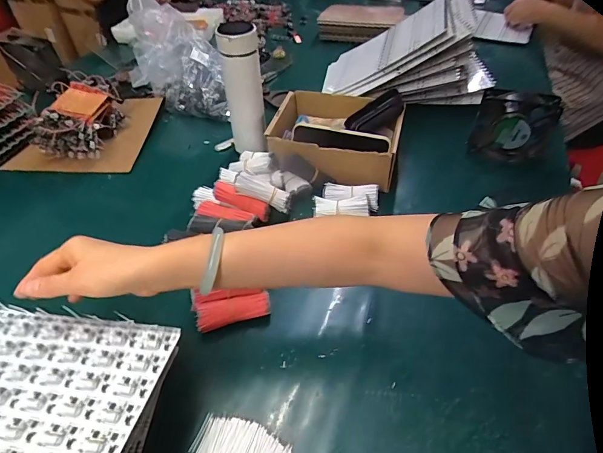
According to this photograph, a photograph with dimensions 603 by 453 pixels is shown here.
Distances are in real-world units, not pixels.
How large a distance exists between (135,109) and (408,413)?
0.775 meters

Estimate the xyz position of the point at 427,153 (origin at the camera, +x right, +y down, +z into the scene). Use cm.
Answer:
(24.1, -13.9, 73.1)

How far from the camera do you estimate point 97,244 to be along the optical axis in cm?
35.7

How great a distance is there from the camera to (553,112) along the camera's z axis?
59.7 cm

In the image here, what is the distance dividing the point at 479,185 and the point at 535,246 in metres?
0.486

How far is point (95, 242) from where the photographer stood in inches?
14.34

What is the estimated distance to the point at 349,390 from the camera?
1.414 ft

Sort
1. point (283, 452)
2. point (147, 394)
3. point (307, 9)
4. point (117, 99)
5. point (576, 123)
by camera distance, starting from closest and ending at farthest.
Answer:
point (147, 394) → point (283, 452) → point (117, 99) → point (576, 123) → point (307, 9)

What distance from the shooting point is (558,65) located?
99.2 cm

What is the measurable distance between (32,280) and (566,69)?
3.965 feet

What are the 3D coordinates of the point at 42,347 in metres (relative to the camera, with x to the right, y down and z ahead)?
(-0.244, 0.114, 0.361)

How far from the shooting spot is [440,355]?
45.0 cm

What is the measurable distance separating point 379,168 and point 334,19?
2.199 feet

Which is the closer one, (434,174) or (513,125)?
(513,125)

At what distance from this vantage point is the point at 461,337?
18.01 inches

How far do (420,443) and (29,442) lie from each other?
34.6 cm

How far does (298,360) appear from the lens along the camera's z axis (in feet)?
1.491

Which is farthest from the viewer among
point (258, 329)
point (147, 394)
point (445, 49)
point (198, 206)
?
point (445, 49)

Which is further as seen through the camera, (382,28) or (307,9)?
(307,9)

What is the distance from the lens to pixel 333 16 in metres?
1.088

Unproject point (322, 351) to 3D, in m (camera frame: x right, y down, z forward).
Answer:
(0.025, 0.151, 0.463)

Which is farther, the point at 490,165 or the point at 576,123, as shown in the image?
the point at 576,123

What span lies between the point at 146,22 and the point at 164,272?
30.04 inches
